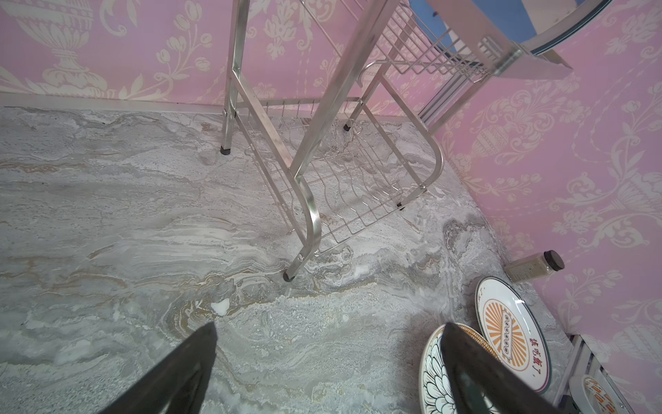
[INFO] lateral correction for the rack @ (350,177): right
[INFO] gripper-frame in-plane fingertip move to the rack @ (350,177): right: 2.1 inches and down: 3.8 inches
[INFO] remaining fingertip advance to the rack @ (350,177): 16.6 inches
